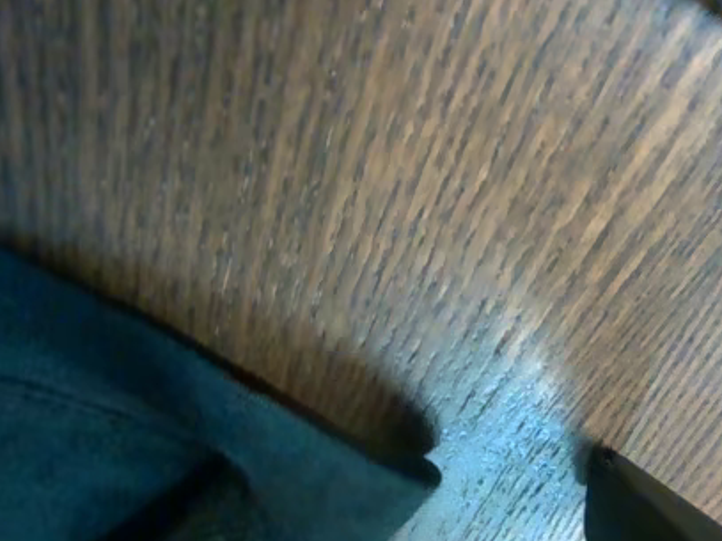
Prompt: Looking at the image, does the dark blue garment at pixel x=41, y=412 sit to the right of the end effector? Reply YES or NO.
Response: NO

